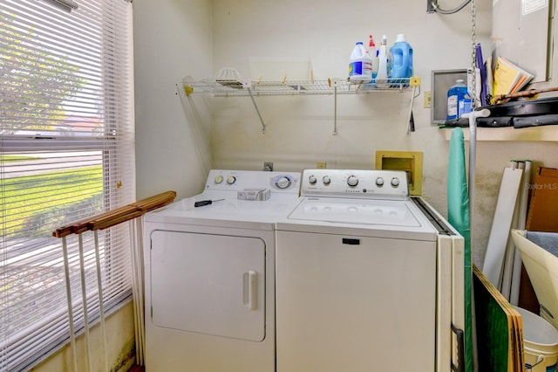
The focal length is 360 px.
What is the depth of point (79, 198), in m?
1.465
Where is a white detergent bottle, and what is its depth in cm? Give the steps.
Location: (382, 65)
Edges: (381, 87), (384, 35)
Span in the image = sqrt((384 - 381)^2 + (87 - 35)^2) = 52 px
True span ≈ 27.8 cm
Distance = focal length * true span / span in the image = 360 * 27.8 / 52 = 192.5 cm
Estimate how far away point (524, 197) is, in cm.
193.3
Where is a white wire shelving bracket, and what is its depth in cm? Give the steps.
Location: (295, 89)
Edges: (178, 84), (418, 86)
Span in the image = sqrt((418 - 178)^2 + (86 - 84)^2) = 240 px
True span ≈ 141.2 cm
Distance = focal length * true span / span in the image = 360 * 141.2 / 240 = 211.8 cm
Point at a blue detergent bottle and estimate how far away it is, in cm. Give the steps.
Location: (401, 59)
Edges: (399, 81), (402, 33)
Span in the image = sqrt((402 - 399)^2 + (81 - 33)^2) = 48 px
True span ≈ 25.4 cm
Distance = focal length * true span / span in the image = 360 * 25.4 / 48 = 190.5 cm
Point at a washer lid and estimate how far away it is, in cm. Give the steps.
Location: (360, 217)
Edges: (278, 221), (437, 230)
Span in the image = sqrt((437 - 278)^2 + (230 - 221)^2) = 159 px
True span ≈ 67.2 cm
Distance = focal length * true span / span in the image = 360 * 67.2 / 159 = 152.2 cm
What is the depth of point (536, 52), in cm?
167.1
